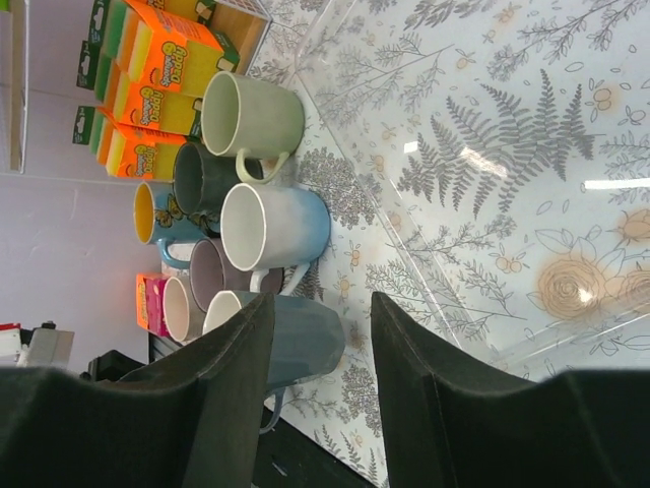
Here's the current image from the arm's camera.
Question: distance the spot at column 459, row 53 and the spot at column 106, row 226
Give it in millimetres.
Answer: 707 mm

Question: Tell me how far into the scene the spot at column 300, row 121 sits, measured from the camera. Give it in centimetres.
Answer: 45.2 cm

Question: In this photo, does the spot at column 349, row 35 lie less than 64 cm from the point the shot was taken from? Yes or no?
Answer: yes

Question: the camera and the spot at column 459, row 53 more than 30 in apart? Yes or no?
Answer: no

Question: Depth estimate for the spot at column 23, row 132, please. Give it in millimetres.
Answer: 473 mm

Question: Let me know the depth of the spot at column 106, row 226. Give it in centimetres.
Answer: 76.8 cm

